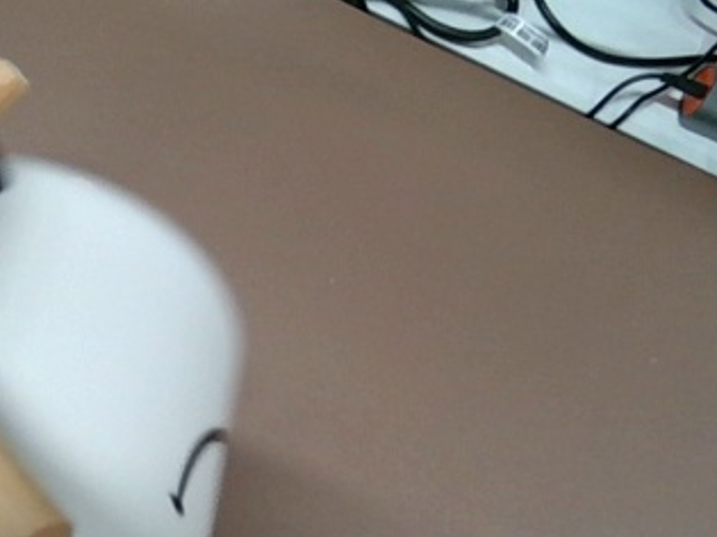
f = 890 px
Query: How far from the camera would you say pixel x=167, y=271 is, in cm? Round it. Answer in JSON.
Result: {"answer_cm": 16}
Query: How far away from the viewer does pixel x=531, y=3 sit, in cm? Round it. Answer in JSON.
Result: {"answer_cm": 53}
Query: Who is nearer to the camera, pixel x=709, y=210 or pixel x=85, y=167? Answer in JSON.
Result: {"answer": "pixel x=85, y=167"}
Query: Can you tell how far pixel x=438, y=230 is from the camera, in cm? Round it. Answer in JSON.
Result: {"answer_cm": 48}
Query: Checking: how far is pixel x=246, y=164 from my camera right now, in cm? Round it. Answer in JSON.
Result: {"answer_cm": 46}
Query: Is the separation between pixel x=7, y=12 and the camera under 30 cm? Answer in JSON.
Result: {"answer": false}
